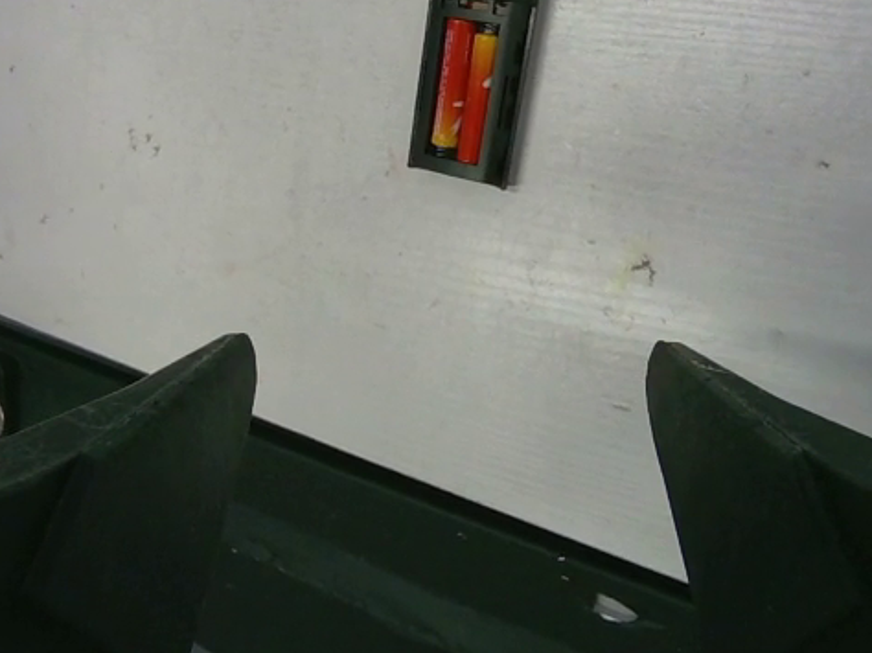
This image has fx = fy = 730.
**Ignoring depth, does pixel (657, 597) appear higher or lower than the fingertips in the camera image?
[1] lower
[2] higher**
1

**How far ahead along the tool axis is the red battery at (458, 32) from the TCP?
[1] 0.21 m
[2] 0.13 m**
2

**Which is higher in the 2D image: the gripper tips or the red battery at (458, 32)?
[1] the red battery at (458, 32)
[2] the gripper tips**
1

